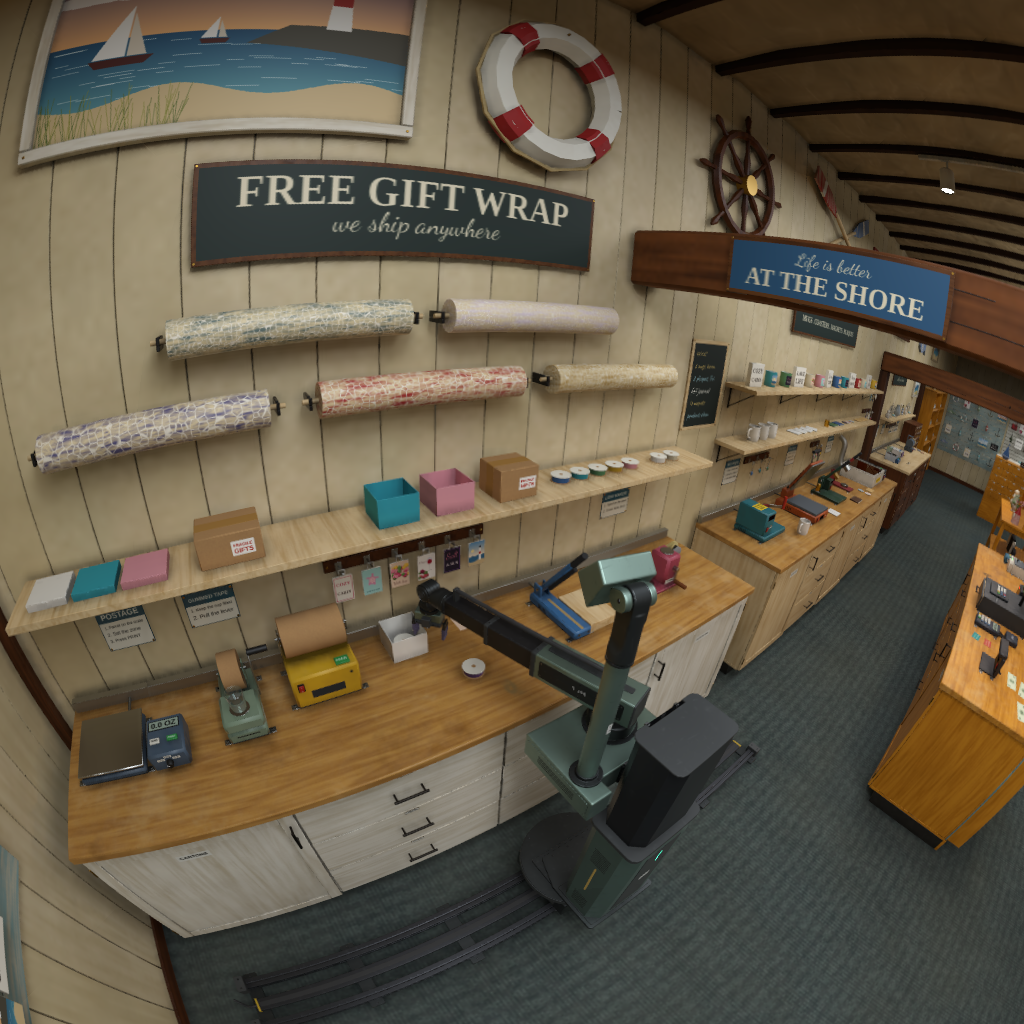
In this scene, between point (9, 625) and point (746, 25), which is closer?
point (9, 625)

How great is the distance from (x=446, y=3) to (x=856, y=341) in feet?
14.543

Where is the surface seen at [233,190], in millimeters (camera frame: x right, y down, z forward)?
(-752, -868, 949)

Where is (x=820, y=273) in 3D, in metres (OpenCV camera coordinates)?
(0.965, -0.746, 1.168)

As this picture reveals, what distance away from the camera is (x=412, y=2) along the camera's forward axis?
34.88 inches

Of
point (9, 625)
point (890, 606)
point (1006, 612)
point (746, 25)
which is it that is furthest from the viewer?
point (890, 606)

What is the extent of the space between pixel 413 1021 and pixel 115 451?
2.152 meters

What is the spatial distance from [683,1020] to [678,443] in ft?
9.079

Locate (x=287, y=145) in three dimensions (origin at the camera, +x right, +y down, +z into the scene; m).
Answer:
(-0.633, -1.033, 0.983)

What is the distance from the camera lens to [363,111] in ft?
3.370

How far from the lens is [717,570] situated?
239.5 centimetres

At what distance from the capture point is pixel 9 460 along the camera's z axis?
0.847 metres

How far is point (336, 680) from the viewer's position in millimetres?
1462

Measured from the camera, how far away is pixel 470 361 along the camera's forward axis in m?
1.626

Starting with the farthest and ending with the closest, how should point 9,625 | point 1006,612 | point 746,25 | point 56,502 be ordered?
point 1006,612, point 746,25, point 56,502, point 9,625

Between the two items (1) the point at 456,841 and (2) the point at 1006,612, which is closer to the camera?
(1) the point at 456,841

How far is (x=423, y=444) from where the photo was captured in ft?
5.444

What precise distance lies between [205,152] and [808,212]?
11.327ft

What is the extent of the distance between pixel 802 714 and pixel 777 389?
2061mm

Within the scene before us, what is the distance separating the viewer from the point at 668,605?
2105 mm

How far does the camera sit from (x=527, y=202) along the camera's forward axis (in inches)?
56.79

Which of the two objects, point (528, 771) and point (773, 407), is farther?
point (773, 407)

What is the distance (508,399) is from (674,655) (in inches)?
52.34
